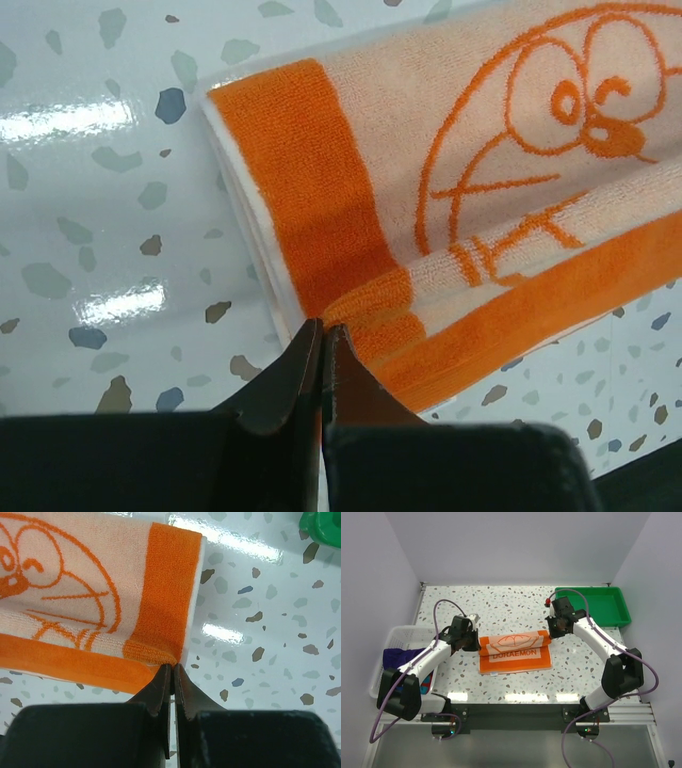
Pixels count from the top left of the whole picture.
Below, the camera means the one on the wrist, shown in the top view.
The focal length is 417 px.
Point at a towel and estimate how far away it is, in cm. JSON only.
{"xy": [458, 160], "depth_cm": 20.4}
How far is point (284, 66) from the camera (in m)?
0.183
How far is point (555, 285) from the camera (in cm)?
24.2
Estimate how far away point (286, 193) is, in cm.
18.3
